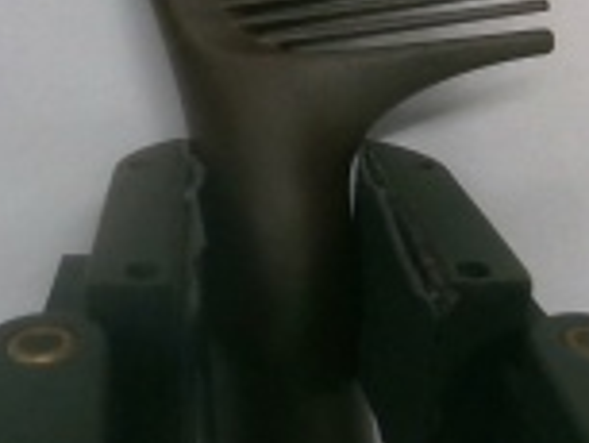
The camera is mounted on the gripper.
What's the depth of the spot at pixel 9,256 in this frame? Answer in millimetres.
108 millimetres
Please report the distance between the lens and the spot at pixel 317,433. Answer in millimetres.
88 millimetres
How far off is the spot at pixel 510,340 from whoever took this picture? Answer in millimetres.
76 millimetres
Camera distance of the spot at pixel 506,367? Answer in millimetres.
76 millimetres
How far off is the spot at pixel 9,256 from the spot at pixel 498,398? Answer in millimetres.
64 millimetres
